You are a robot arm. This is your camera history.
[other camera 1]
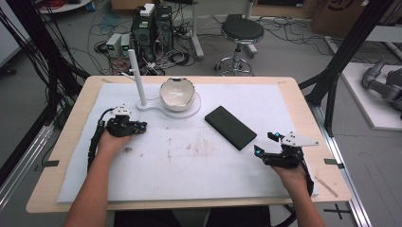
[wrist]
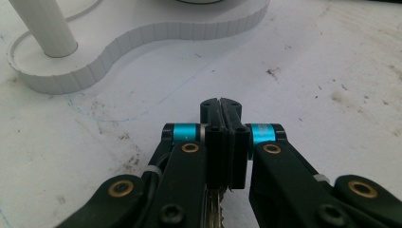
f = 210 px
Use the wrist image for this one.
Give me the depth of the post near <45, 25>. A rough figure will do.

About 11 centimeters.

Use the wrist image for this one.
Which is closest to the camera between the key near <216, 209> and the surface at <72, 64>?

The key near <216, 209> is closest.

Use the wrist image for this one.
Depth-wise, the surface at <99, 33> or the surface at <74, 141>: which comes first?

It's the surface at <74, 141>.

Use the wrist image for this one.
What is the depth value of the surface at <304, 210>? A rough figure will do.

5 centimeters.

